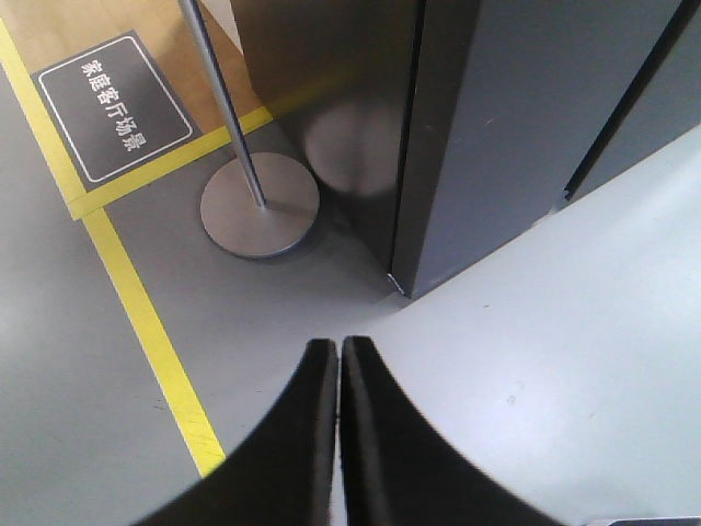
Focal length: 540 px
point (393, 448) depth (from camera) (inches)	3
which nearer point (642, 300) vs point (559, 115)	point (559, 115)
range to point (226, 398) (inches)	42
